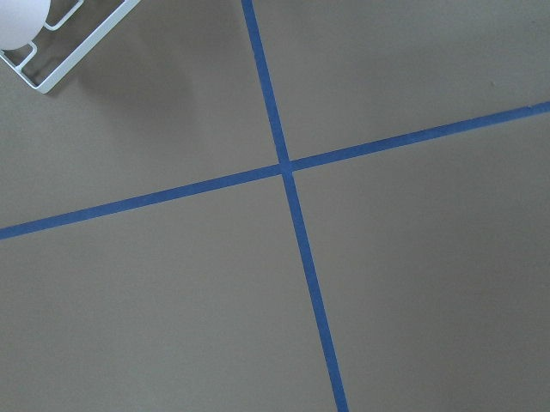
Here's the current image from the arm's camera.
In this picture, how far from the camera is the spot at pixel x=372, y=112? I need it in millimeters. Number only. 369
distance camera the spot at pixel x=177, y=129
I need it in millimeters. Number only. 370
I want to know how far the spot at pixel x=534, y=57 is from the spot at pixel x=430, y=129. I need it in millimeters. Number only. 120
What distance is the spot at pixel x=27, y=49 from the camera at? I need it in millimeters. Number only. 370
What distance is the spot at pixel x=430, y=129 from the camera at? I need it in millimeters. Number only. 368
What's the z-distance of the spot at pixel x=490, y=368 from the camera? I need it in millimeters. Number only. 361
